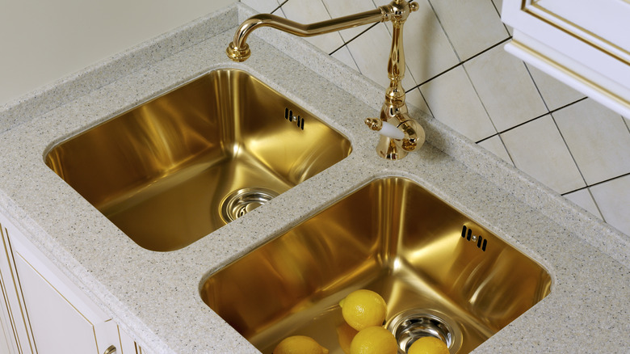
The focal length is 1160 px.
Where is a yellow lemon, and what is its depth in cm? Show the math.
Position in the image: (363, 309)
Edge pixels: (342, 308), (386, 310)
Size in pixels = √((386 − 342)² + (310 − 308)²) = 44 px
Actual size ≈ 7.0 cm
Distance from the camera = focal length × actual size / size in pixels = 1160 × 7.0 / 44 = 184.5 cm
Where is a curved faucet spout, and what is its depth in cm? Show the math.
Position in the image: (297, 29)
Edge pixels: (228, 45), (388, 13)
Size in pixels = √((388 − 228)² + (45 − 13)²) = 163 px
Actual size ≈ 24.3 cm
Distance from the camera = focal length × actual size / size in pixels = 1160 × 24.3 / 163 = 172.9 cm
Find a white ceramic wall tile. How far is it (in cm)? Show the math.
Position in the image: (505, 88)
Edge pixels: (480, 55), (528, 120)
Size in pixels = √((528 − 480)² + (120 − 55)²) = 81 px
Actual size ≈ 12.5 cm
Distance from the camera = focal length × actual size / size in pixels = 1160 × 12.5 / 81 = 179.0 cm
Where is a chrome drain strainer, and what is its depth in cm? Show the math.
Position in the image: (244, 202)
Edge pixels: (221, 212), (273, 191)
Size in pixels = √((273 − 221)² + (212 − 191)²) = 56 px
Actual size ≈ 10.2 cm
Distance from the camera = focal length × actual size / size in pixels = 1160 × 10.2 / 56 = 211.3 cm
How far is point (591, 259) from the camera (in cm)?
174.2
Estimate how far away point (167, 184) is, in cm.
210.9
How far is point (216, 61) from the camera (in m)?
2.110
